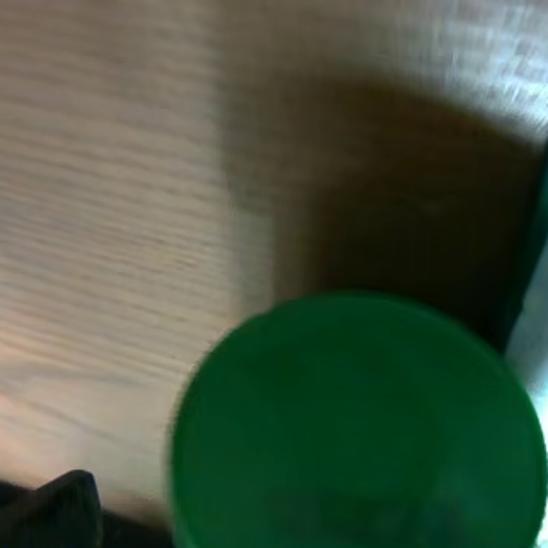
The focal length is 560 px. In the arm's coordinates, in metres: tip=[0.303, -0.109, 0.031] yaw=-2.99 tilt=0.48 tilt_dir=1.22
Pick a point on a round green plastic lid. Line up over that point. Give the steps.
Round green plastic lid: at (359, 456)
Where the gripper would land: (383, 312)
Error right in the picture ~ 0.003 m
Error up in the picture ~ 0.012 m (as if seen from straight overhead; perspective puts the point's pixel below the landing spot)
Picture right, in the arm's axes = (cos(yaw), sin(yaw)) = (cos(-2.99), sin(-2.99)) = (-0.989, -0.151)
Picture up, in the arm's axes = (-sin(yaw), cos(yaw)) = (0.151, -0.989)
Move = error right * picture right + error up * picture up = 0.003 * (-0.989, -0.151) + 0.012 * (0.151, -0.989) = (-0.001, -0.012) m
Target = tip + move = (0.303, -0.109) + (-0.001, -0.012) = (0.302, -0.121) m
Length of the move = sqrt((-0.001)**2 + (-0.012)**2) = 0.012 m
Lined up before moving (within 0.02 m)? 0.012 < 0.02, so yes
